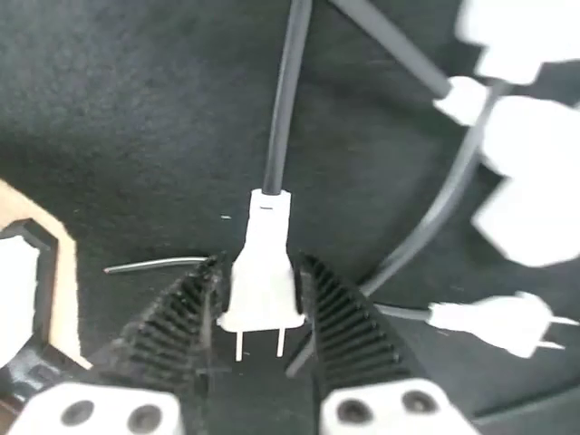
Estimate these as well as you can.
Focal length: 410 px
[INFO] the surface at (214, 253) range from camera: 0.163 m.
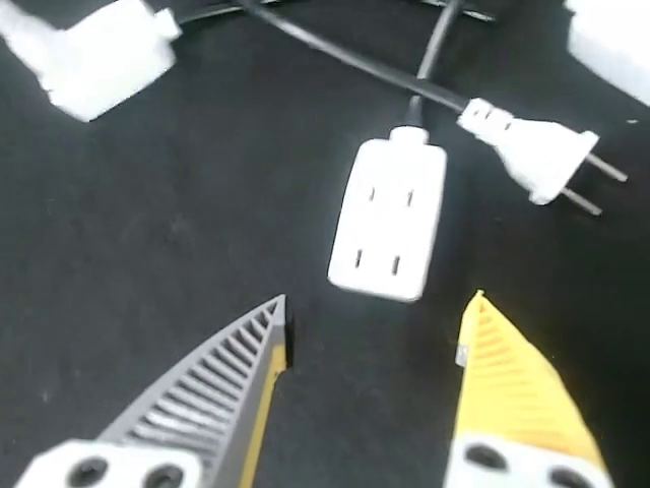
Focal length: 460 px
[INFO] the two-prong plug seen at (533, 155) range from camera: 0.142 m.
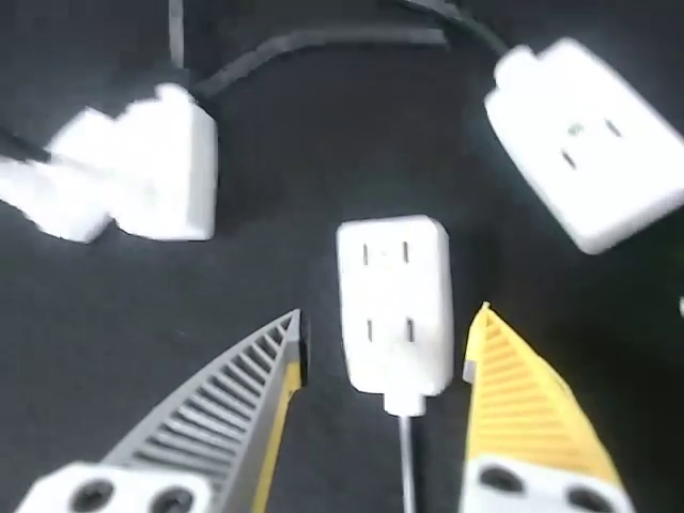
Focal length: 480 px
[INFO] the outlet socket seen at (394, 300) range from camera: 0.134 m.
